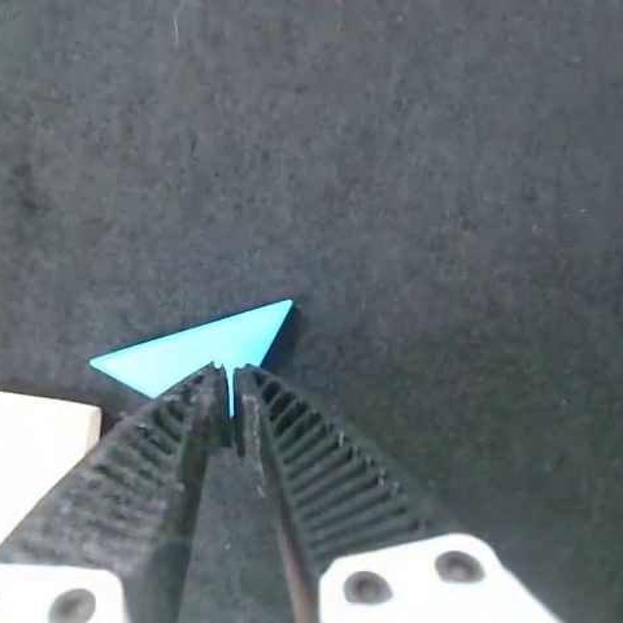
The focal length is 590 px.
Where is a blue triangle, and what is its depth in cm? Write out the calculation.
Pixel: (200, 348)
Edges: (121, 384), (294, 330)
Apparent span = √((294 − 121)² + (384 − 330)²) = 181 px
Actual span ≈ 4.2 cm
Depth = focal length × actual span ÷ apparent span = 590 × 4.2 ÷ 181 = 13.7 cm
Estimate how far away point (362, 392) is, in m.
0.139
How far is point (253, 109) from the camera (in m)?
0.140
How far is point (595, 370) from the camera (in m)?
0.137
